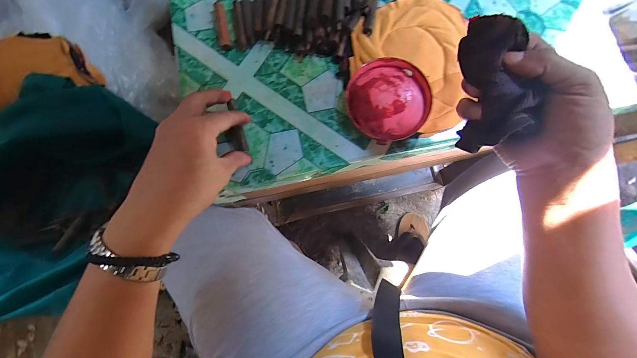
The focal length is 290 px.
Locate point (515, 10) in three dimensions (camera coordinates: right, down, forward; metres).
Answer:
(0.256, -0.219, 0.379)

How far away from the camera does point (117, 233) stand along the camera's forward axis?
0.745 feet

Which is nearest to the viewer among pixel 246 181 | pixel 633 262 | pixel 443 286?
pixel 246 181

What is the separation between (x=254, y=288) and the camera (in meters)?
0.367

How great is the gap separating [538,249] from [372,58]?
0.257 meters

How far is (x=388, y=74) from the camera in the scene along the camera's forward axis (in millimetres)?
341

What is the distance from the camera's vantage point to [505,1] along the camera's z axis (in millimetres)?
384

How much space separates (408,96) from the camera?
0.333m

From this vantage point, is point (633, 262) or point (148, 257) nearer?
point (148, 257)

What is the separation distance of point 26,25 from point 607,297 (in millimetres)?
825

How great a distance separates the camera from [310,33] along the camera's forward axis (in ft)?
1.131

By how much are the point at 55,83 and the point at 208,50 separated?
0.268 metres

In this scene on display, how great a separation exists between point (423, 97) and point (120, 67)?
496mm

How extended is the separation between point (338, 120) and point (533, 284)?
0.252 m

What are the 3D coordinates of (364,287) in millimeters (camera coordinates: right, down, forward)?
(79, 186, 500)

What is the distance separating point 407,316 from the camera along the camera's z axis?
353 millimetres

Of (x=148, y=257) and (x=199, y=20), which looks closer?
(x=148, y=257)

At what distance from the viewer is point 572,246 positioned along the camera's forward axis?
0.773ft

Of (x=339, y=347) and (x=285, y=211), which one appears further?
(x=285, y=211)

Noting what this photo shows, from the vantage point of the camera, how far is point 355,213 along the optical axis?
3.089 ft

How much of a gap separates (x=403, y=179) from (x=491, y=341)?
58.2 cm

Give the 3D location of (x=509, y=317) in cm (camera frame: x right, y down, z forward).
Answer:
(23.3, 16.9, 35.5)

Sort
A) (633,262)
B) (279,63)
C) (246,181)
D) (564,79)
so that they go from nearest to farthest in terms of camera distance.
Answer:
(564,79)
(246,181)
(279,63)
(633,262)
